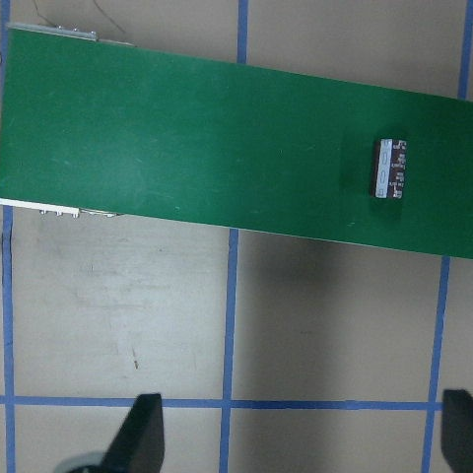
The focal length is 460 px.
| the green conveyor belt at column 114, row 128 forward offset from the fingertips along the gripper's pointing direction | 11 inches |
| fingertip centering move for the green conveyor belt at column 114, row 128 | Left 6 inches, up 5 inches |
